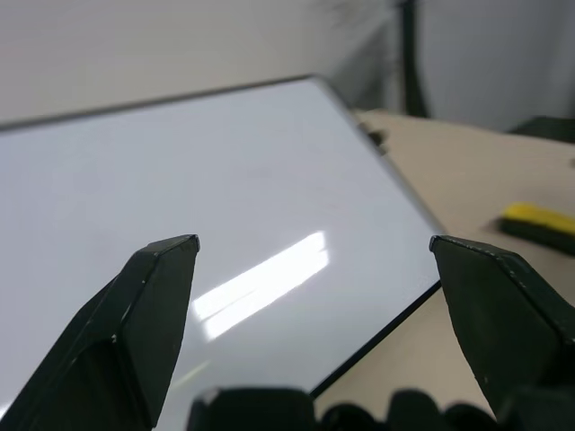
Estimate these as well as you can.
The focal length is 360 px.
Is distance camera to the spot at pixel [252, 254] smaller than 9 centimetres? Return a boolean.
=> False
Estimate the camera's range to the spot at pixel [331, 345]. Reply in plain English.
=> As far as I can tell, the spot at pixel [331, 345] is 18 centimetres from the camera.
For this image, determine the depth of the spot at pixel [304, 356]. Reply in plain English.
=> The spot at pixel [304, 356] is at a depth of 18 centimetres.
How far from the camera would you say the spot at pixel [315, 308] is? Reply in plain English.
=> The spot at pixel [315, 308] lies at roughly 19 centimetres from the camera.
